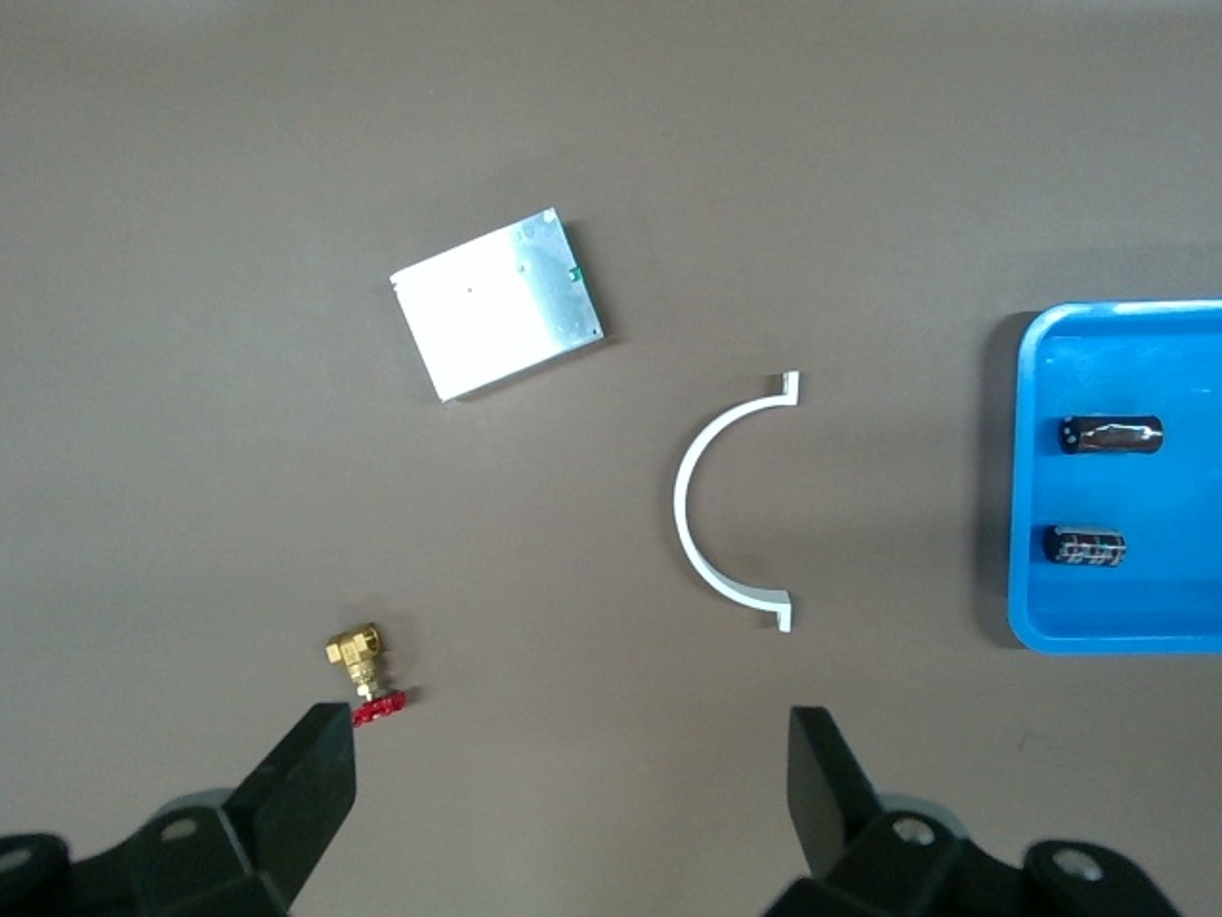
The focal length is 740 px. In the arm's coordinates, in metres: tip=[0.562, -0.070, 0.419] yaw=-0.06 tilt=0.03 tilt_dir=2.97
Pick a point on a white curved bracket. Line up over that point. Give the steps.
White curved bracket: pixel (770, 600)
Going straight down, the gripper lands at: (622, 499)
Offset right in the picture ≈ 0.113 m
Offset up in the picture ≈ -0.078 m
Picture right, in the arm's axes = (cos(yaw), sin(yaw)) = (cos(-0.06), sin(-0.06)) = (0.998, -0.060)
Picture up, in the arm's axes = (-sin(yaw), cos(yaw)) = (0.060, 0.998)
Move = offset right · picture right + offset up · picture up = 0.113 · (0.998, -0.060) + (-0.078) · (0.060, 0.998) = (0.108, -0.085) m
Target = tip + move = (0.562, -0.070) + (0.108, -0.085) = (0.670, -0.155) m
Distance to move = √(0.108² + (-0.085)²) = 0.137 m
Lined up before the move (within 0.02 m)? 0.137 ≥ 0.02, so no
